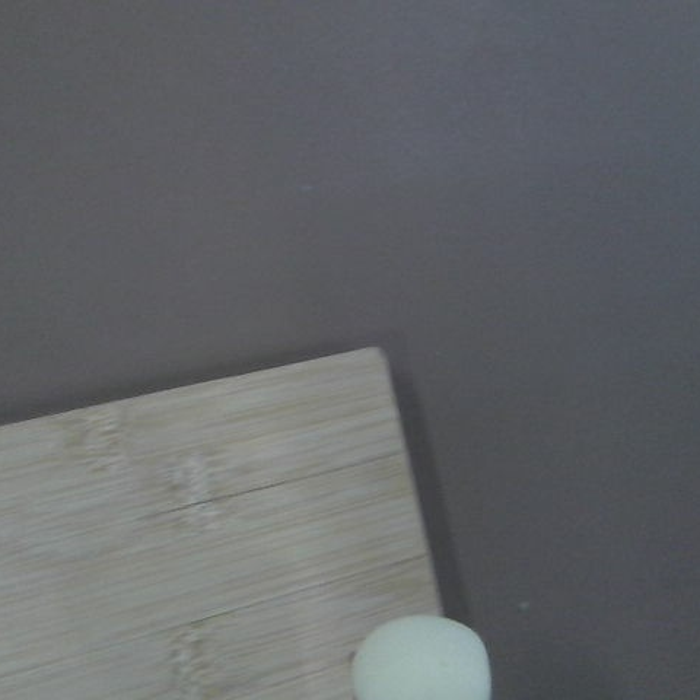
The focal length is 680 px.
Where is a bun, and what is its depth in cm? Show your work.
Position in the image: (420, 665)
Opposite edges: (353, 656), (489, 656)
Size in the image = 489 - 353 = 136 px
Real size ≈ 3.5 cm
Distance = focal length * real size / size in the image = 680 * 3.5 / 136 = 17.5 cm
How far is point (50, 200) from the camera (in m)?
0.220
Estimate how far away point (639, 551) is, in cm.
23.9
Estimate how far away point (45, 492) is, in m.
0.189
